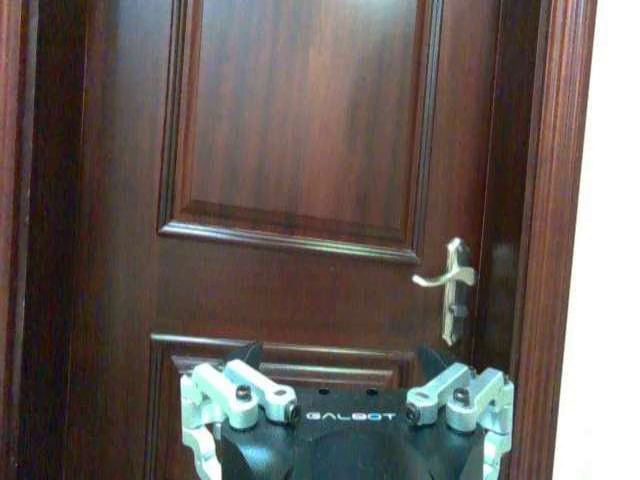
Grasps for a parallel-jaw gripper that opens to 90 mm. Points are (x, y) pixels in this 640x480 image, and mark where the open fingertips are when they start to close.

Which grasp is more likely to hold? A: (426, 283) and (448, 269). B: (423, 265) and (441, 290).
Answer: B

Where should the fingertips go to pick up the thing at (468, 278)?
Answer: [[435, 263], [436, 290]]

